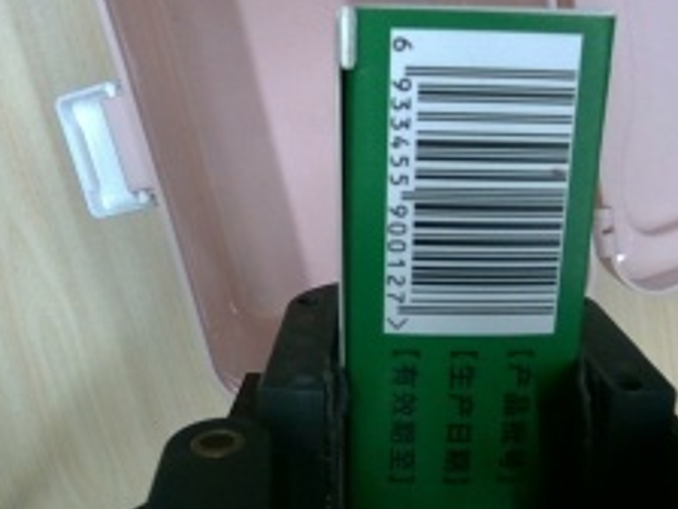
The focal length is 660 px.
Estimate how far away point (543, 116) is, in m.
0.072
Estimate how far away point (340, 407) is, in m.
0.078
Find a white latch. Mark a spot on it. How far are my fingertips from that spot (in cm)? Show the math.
Where the fingertips would meet: at (432, 334), depth ≈ 11.2 cm
White latch: at (95, 107), depth ≈ 23.9 cm
Forward = object depth − fingertip depth = 23.9 − 11.2 = 12.7 cm
Right of the fingertips ≈ -11.3 cm
Down from the fingertips ≈ -7.5 cm
Total distance = √(forward² + right² + down²) = √(12.7² + (-11.3)² + (-7.5)²) = 18.6 cm
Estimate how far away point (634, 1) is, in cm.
28.2
